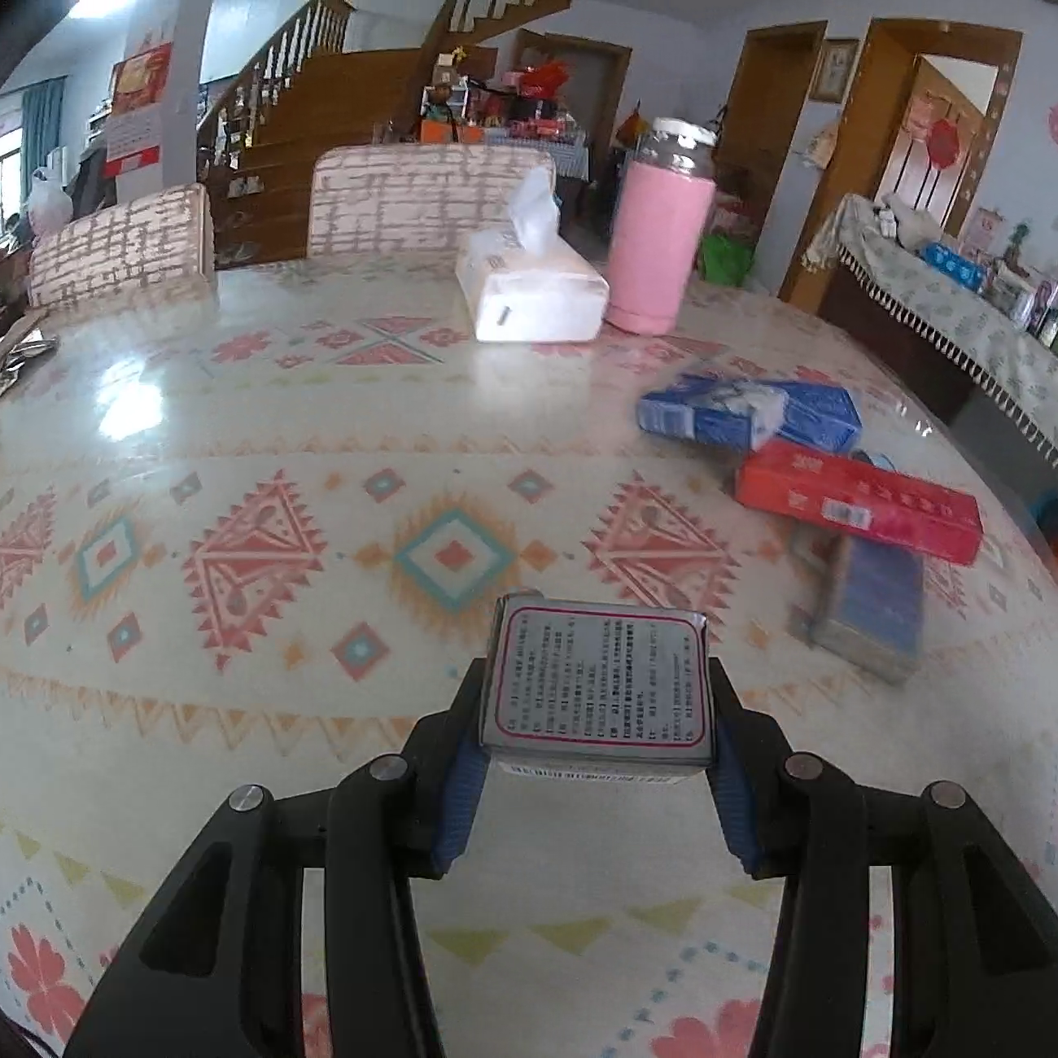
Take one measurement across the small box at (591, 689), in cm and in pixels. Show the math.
Real span ≈ 4.6 cm
Edge pixels: (486, 678), (710, 703)
Span in the image = √((710 − 486)² + (703 − 678)²) = 225 px
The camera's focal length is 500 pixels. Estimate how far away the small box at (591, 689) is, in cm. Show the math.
Depth = focal length × real span ÷ span in the image = 500 × 4.6 ÷ 225 = 10.2 cm
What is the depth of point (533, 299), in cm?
31.9
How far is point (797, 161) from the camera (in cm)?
207.3
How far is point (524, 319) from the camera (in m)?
0.33
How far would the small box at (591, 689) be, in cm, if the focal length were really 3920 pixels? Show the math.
Depth = focal length × real span ÷ span in the image = 3920 × 4.6 ÷ 225 = 80.1 cm
